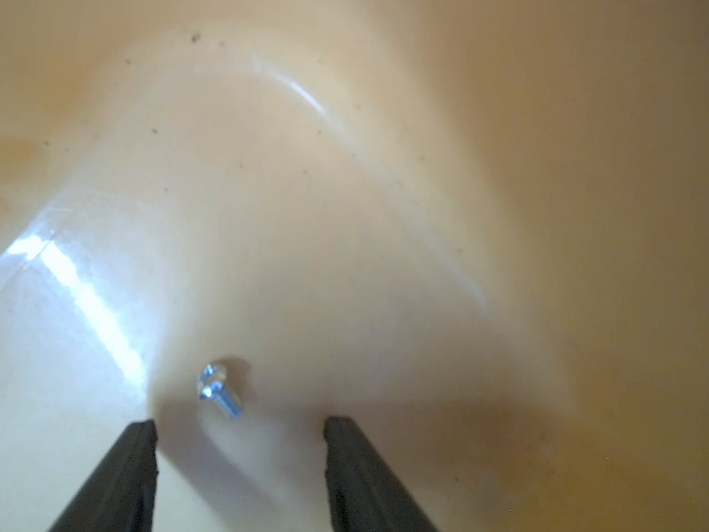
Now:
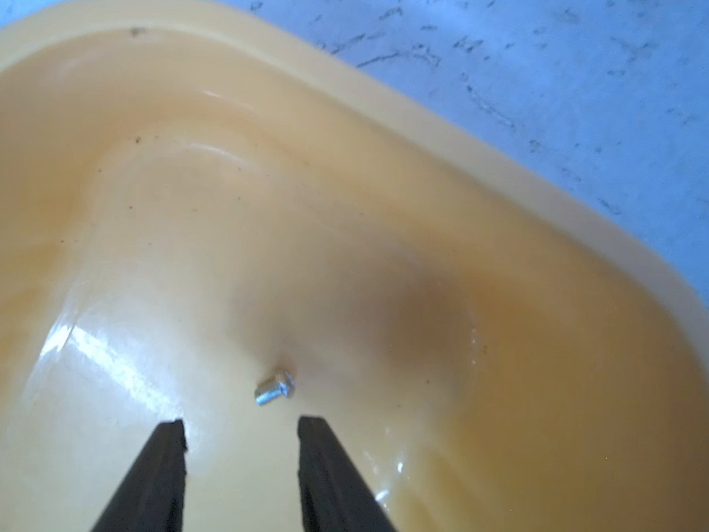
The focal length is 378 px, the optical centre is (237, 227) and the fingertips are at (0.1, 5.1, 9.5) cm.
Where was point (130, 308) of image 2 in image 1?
[114, 264]
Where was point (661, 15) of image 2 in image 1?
out of view
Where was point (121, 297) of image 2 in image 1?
[106, 245]
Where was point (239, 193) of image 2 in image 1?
[308, 164]
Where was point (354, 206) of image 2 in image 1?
[453, 237]
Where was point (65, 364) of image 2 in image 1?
[7, 305]
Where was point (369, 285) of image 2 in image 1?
[432, 343]
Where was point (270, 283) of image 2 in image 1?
[307, 296]
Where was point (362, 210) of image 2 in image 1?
[461, 246]
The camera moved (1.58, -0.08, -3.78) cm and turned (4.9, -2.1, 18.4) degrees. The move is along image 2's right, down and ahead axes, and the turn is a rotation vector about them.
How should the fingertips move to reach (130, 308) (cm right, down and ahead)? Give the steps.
Match in image 1: (114, 264)
Lens distortion: small, but non-square pixels can throw off triangulation
Estimated depth ≈ 13.5 cm
Right of the camera ≈ -3.8 cm
Down from the camera ≈ 2.7 cm
Offset = (right, down, depth) - fingertips = (-3.8, 2.7, 13.5) - (0.1, 5.1, 9.5) = (-3.9, -2.4, 4.0) cm
Between the fingers? no
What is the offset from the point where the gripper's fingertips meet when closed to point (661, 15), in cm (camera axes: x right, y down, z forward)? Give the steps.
Match in image 1: out of view, so can't triangulate
Estimated depth ≈ 12.1 cm
Right of the camera ≈ 13.6 cm
Down from the camera ≈ -6.3 cm
Offset = (right, down, depth) - fingertips = (13.6, -6.3, 12.1) - (0.1, 5.1, 9.5) = (13.5, -11.4, 2.6) cm
Between the fingers? no
